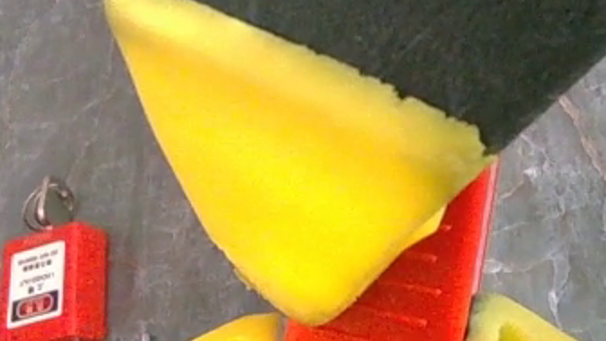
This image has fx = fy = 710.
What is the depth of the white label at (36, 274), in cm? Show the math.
Actual size ≈ 2.9 cm
Opposite edges: (36, 248), (36, 322)
Size in the image = 322 − 248 = 74 px
Distance from the camera = focal length × actual size ÷ size in the image = 710 × 2.9 ÷ 74 = 27.8 cm
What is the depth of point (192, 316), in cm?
27.1
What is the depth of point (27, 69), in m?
0.37
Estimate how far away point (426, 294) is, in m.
0.07
